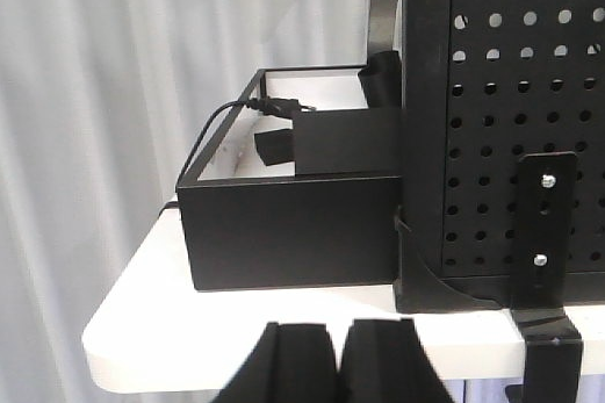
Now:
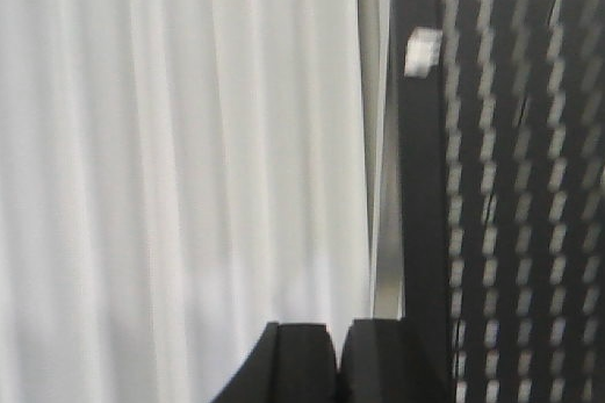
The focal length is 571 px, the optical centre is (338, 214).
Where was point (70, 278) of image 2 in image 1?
[43, 13]
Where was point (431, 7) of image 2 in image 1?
out of view
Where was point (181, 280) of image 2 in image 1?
[163, 13]
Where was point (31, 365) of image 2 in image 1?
[19, 109]
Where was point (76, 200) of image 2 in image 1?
out of view
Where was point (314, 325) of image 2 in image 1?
on the gripper
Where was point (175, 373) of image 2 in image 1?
[168, 117]
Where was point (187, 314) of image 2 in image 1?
[173, 52]
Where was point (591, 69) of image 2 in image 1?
out of view
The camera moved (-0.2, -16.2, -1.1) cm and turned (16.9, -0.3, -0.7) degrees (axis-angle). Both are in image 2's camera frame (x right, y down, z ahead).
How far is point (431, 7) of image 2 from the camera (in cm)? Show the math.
In image 1: out of view, so can't triangulate
Estimated depth ≈ 27.3 cm
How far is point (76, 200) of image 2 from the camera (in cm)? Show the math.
In image 1: out of view, so can't triangulate
Estimated depth ≈ 101.6 cm
